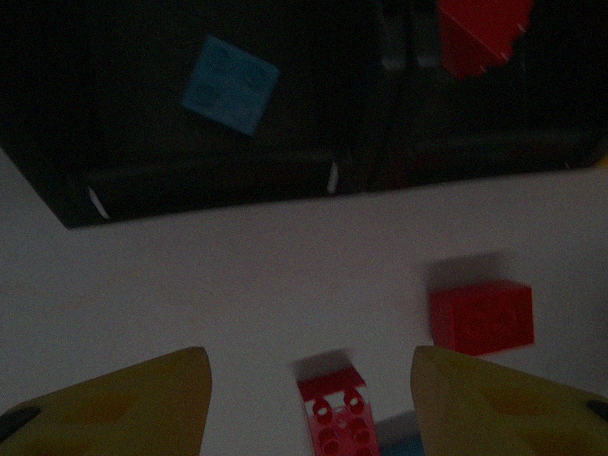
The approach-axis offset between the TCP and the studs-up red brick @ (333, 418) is 1.9 in.
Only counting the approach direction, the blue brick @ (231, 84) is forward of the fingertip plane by 3.8 in.
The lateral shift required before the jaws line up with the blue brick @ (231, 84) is 1.3 in left.
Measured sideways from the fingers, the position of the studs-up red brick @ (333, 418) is 0.5 in right.
